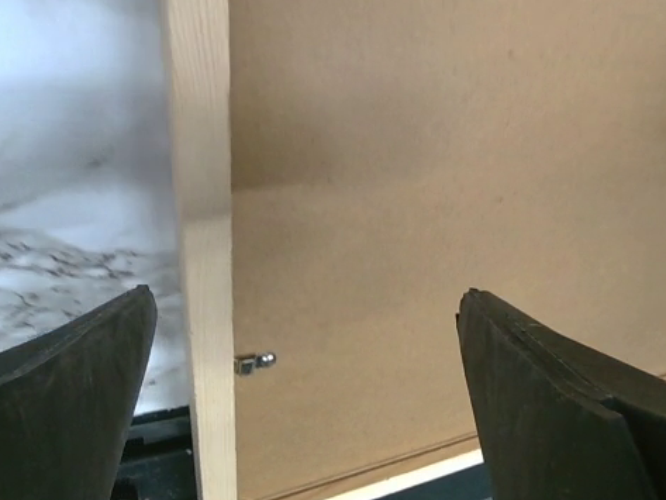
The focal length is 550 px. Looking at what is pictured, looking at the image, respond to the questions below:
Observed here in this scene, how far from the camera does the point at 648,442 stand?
6.3 cm

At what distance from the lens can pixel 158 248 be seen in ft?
0.611

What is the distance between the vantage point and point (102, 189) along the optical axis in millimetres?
168

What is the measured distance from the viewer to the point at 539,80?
0.201 meters

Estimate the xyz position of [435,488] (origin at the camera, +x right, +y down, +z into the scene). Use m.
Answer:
(0.064, 0.149, 0.348)

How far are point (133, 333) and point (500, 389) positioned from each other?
3.31 inches

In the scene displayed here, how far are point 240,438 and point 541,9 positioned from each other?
20.7 cm

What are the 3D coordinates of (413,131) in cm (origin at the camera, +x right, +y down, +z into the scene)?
(2.8, -4.2, 19.3)

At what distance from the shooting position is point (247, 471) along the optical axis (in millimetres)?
256

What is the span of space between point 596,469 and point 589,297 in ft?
0.762

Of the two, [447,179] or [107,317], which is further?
[447,179]

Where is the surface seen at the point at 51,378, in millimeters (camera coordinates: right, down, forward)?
(-47, 21, 93)

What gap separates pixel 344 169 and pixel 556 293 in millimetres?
144

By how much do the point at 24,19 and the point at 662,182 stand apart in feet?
0.867

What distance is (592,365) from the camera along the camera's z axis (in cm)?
9.0

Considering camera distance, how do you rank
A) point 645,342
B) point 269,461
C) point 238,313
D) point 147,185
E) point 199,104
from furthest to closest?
1. point 645,342
2. point 269,461
3. point 238,313
4. point 147,185
5. point 199,104

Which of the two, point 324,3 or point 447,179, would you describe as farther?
point 447,179

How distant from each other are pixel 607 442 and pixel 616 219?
215mm

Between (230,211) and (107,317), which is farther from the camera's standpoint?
(230,211)

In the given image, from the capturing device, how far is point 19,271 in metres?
0.172

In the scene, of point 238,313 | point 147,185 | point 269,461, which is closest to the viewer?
point 147,185

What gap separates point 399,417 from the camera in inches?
11.03

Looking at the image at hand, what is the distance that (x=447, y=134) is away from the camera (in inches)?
7.81
